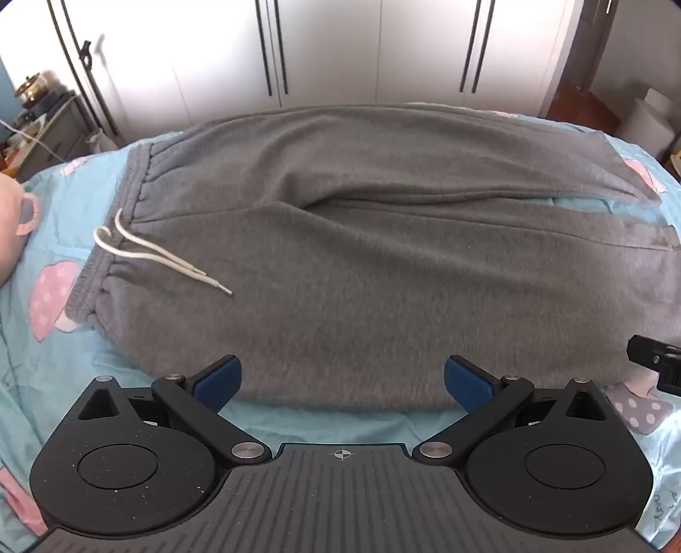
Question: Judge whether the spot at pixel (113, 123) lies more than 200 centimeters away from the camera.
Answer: no

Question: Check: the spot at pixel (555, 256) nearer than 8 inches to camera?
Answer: no

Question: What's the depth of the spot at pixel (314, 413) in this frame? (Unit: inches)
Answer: Somewhere near 10.3 inches.

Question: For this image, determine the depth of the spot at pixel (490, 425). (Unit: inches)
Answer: That's 2.7 inches.

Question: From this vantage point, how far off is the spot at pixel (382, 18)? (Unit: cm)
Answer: The camera is 83.3 centimeters from the spot at pixel (382, 18).

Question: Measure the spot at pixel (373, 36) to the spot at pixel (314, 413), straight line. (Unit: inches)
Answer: ~47.3 inches

